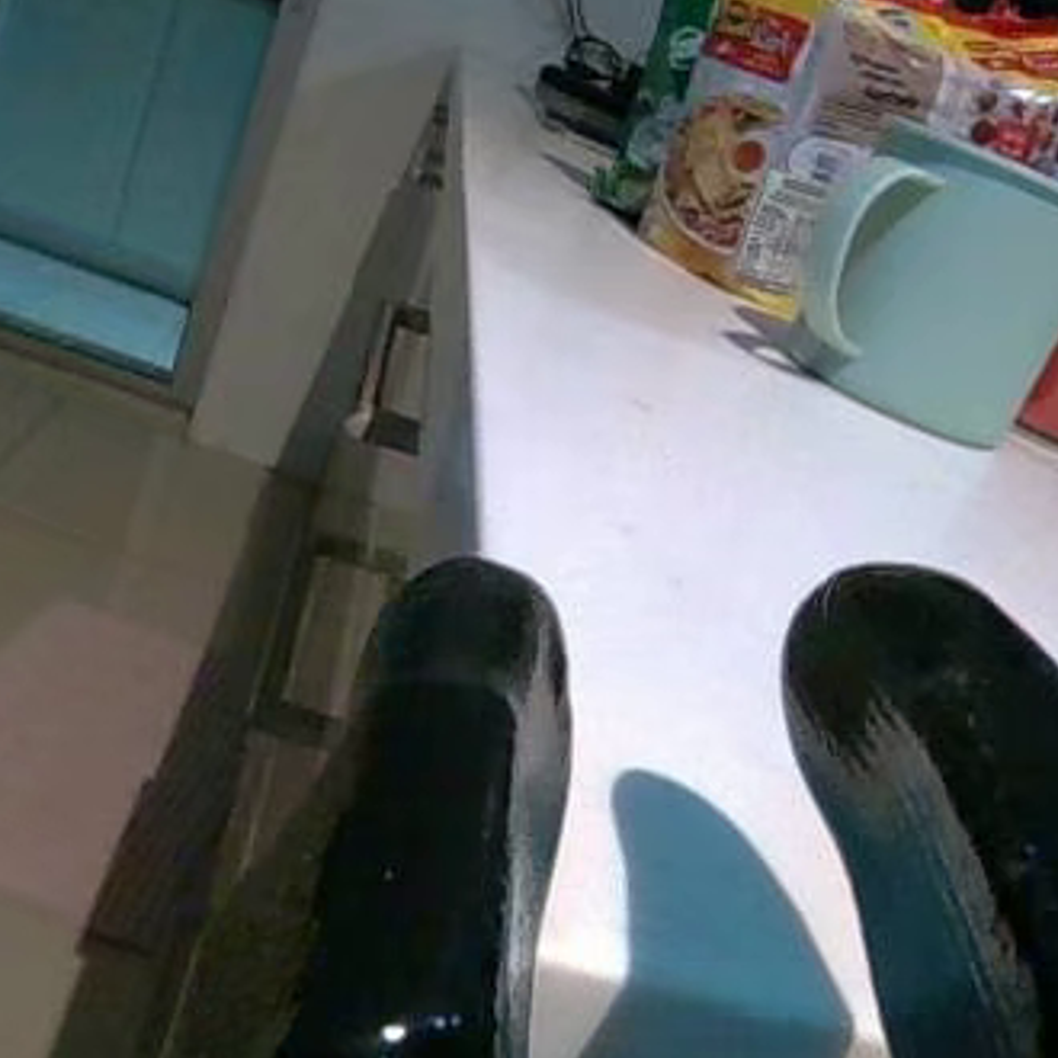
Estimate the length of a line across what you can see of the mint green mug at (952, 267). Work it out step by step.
Physical span ≈ 8.1 cm
Opposite edges: (888, 413), (1001, 158)
Span in the image = √((1001 − 888)² + (413 − 158)²) = 279 px
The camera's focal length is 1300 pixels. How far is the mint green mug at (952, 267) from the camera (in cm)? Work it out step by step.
Distance = focal length × physical span ÷ span in the image = 1300 × 8.1 ÷ 279 = 37.7 cm
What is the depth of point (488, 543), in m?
0.194
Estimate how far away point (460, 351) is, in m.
0.315
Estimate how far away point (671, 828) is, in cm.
13.1
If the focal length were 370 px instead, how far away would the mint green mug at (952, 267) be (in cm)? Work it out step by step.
Distance = focal length × physical span ÷ span in the image = 370 × 8.1 ÷ 279 = 10.7 cm
